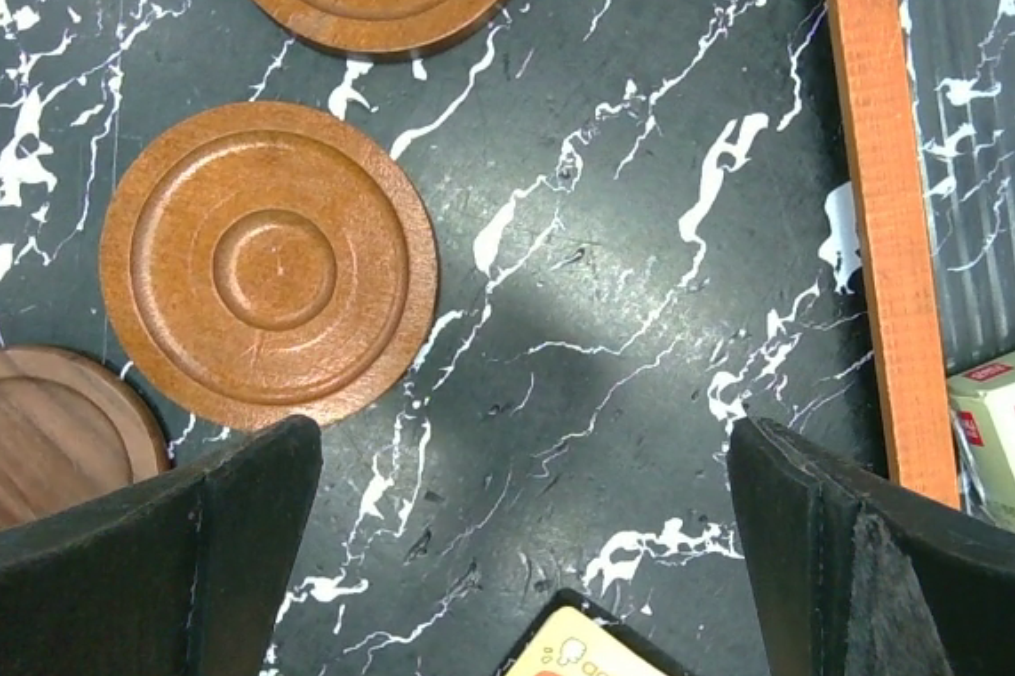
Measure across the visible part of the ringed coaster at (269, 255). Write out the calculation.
Real span ≈ 10.9 cm
Edges: (100, 266), (436, 266)
Apparent span = 436 - 100 = 336 px
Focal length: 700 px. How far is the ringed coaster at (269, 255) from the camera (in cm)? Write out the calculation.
Depth = focal length · real span / apparent span = 700 · 10.9 / 336 = 22.7 cm
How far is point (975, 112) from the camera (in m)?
0.252
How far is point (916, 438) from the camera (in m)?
0.236
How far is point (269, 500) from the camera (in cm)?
12.0
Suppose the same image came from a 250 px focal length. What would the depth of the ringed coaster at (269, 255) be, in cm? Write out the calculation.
Depth = focal length · real span / apparent span = 250 · 10.9 / 336 = 8.1 cm
